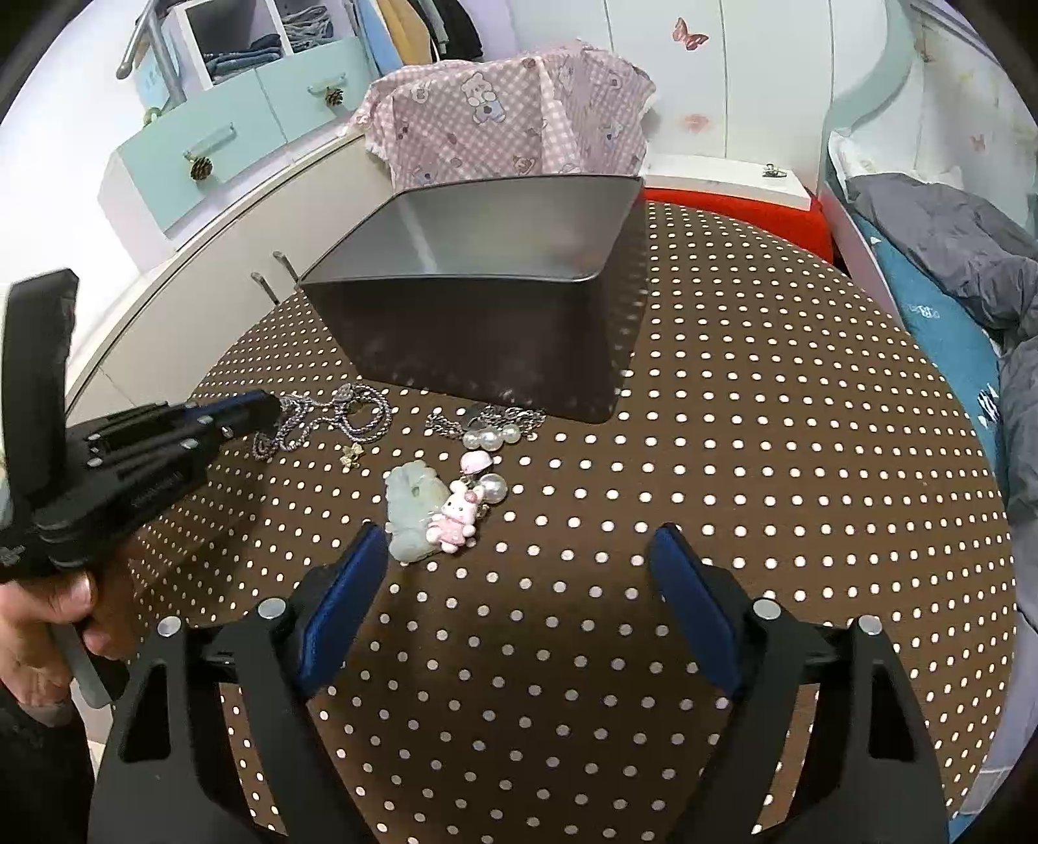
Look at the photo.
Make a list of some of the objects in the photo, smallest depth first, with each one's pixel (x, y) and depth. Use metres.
pink kitten charm: [453, 528]; 0.133 m
pink checkered cloth: [577, 107]; 0.678 m
red fabric: [809, 230]; 0.874 m

